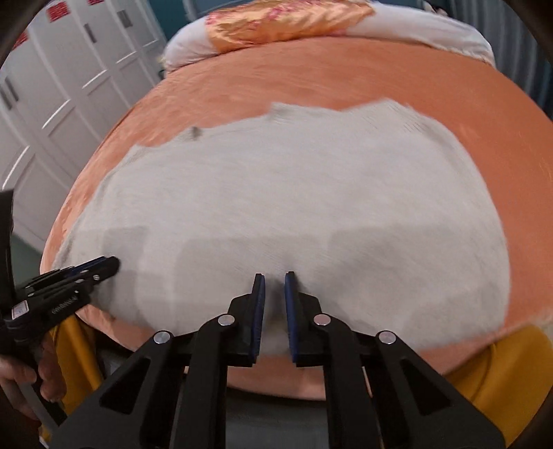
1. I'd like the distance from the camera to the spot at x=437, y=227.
The estimated depth of the spot at x=437, y=227 from the camera is 4.5 inches.
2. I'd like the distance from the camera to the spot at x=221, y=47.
The estimated depth of the spot at x=221, y=47 from the camera is 28.7 inches.
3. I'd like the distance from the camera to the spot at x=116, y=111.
The estimated depth of the spot at x=116, y=111 from the camera is 41.6 inches.
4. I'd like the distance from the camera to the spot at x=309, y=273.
The estimated depth of the spot at x=309, y=273 from the camera is 5.0 inches.
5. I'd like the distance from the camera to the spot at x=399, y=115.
The estimated depth of the spot at x=399, y=115 from the camera is 7.6 inches.
